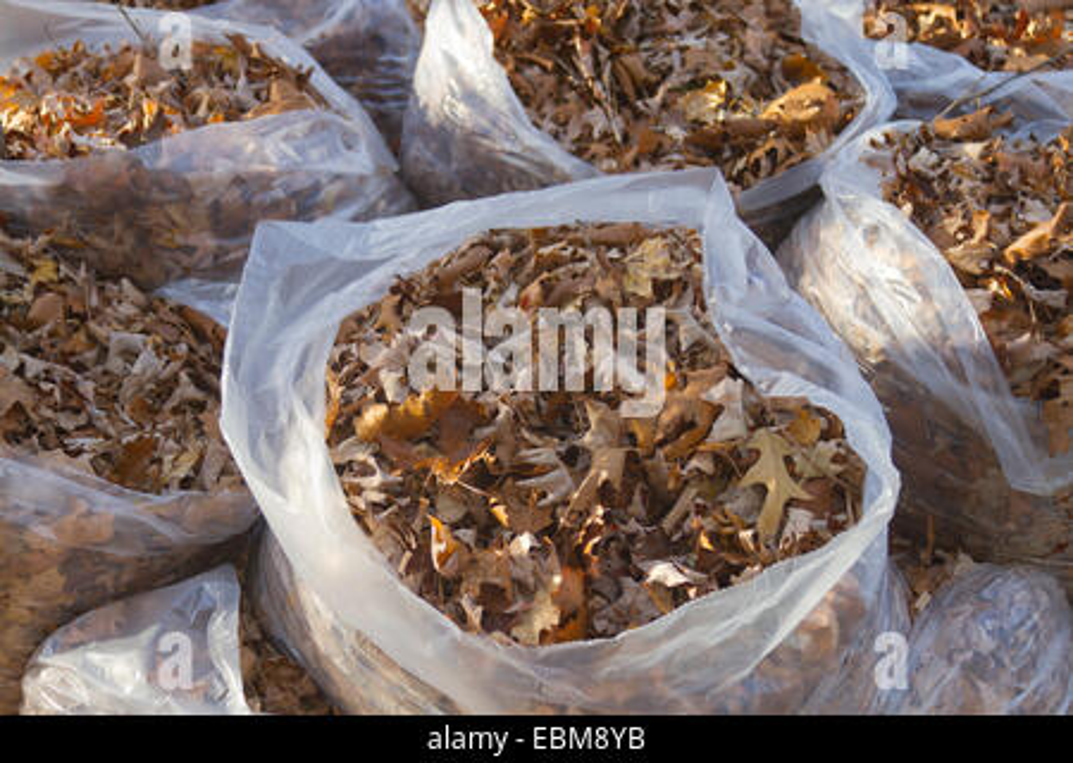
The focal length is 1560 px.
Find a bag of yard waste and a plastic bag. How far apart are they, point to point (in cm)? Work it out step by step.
Bag of yard waste: at (556, 470), depth ≈ 127.3 cm
Plastic bag: at (413, 623), depth ≈ 121.6 cm
Offset in the image plane ≈ 16.2 cm
Depth offset = 127.3 − 121.6 = 5.7 cm
Straight-line distance = √(offset in the image plane² + depth offset²) = √(16.2² + 5.7²) = 17.2 cm
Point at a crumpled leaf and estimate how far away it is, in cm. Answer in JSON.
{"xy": [771, 480], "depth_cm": 125.3}
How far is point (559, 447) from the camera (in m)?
1.302
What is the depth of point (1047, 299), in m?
1.372
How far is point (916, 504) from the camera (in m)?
1.456
